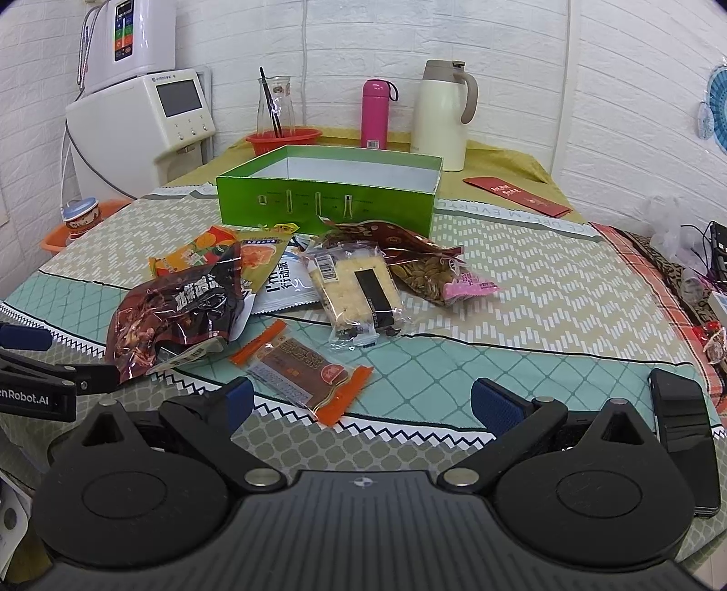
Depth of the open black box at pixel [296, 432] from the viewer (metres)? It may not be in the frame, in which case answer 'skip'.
skip

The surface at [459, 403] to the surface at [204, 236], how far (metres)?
0.289

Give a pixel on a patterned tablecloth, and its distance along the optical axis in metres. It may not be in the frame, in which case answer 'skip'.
[545, 291], 0.320 m

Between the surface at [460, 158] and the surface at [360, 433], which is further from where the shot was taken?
surface at [460, 158]

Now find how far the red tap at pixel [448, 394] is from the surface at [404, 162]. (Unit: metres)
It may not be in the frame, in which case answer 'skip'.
skip

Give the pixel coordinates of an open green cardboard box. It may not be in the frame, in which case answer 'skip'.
[327, 205]

